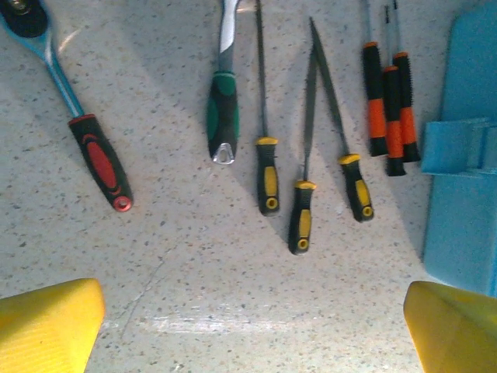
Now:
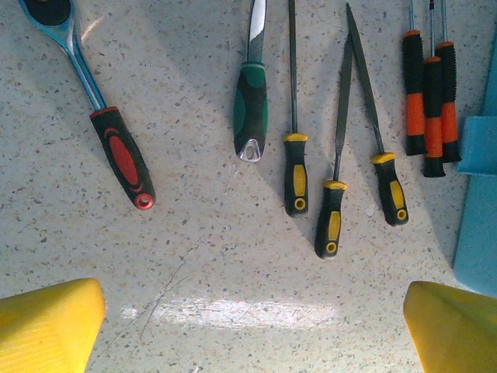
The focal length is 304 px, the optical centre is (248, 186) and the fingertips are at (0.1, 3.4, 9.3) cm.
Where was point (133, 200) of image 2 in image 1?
[112, 203]
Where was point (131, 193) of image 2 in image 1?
[110, 196]
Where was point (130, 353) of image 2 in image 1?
[111, 353]
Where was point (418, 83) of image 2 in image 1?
[379, 90]
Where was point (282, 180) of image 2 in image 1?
[255, 181]
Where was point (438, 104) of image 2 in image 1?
[397, 109]
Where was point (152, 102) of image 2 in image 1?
[129, 109]
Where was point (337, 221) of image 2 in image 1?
[307, 218]
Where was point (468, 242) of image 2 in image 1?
[436, 236]
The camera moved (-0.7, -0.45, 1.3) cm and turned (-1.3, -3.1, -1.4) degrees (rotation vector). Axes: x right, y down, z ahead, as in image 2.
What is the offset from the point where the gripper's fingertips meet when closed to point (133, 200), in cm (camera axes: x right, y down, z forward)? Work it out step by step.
In image 1: (112, 203)
Lens distortion: small
With the camera's turn undone = (112, 203) rotated by (1.3, 3.1, 1.4) degrees = (131, 193)
Disparity in y = 193 - 200 = -7 px, too small to triangulate
Depth: about 19.2 cm
Right of the camera = (x - centre x) * depth / focal length = (133 - 248) * 19.2 / 304 = -7.3 cm
Down from the camera = (y - centre y) * depth / focal length = (200 - 186) * 19.2 / 304 = 0.9 cm
Offset = (right, down, depth) - fingertips = (-7.3, 0.9, 19.2) - (0.1, 3.4, 9.3) = (-7.4, -2.5, 9.9) cm
Would closing now pinch that exact spot? no
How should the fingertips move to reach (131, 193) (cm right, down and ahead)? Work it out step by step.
In image 1: (110, 196)
Lens distortion: small
With the camera's turn undone = (110, 196) rotated by (1.3, 3.1, 1.4) degrees = (129, 186)
Disparity in y = 186 - 193 = -7 px, too small to triangulate
Depth: about 19.0 cm
Right of the camera = (x - centre x) * depth / focal length = (131 - 248) * 19.0 / 304 = -7.3 cm
Down from the camera = (y - centre y) * depth / focal length = (193 - 186) * 19.0 / 304 = 0.4 cm
Offset = (right, down, depth) - fingertips = (-7.3, 0.4, 19.0) - (0.1, 3.4, 9.3) = (-7.4, -3.0, 9.7) cm
Would closing now pinch that exact spot? no
